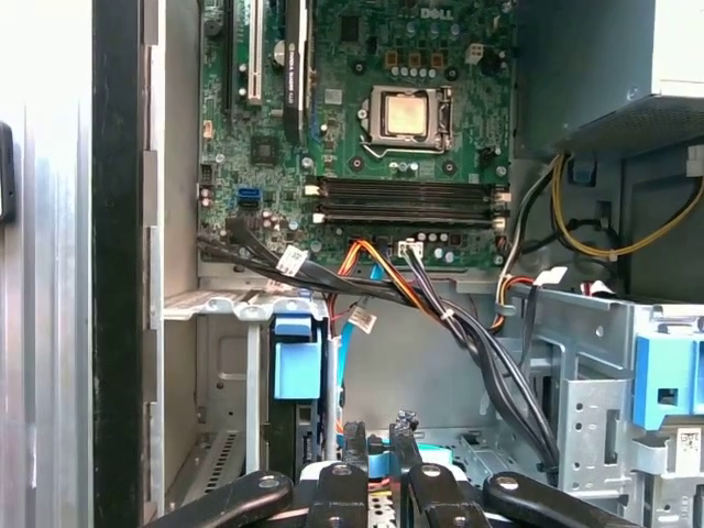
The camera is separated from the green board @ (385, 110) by 34 centimeters.
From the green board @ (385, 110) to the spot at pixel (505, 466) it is 29 centimeters.
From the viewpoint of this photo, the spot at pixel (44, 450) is 35 centimeters away.
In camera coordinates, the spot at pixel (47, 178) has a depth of 33 centimeters.
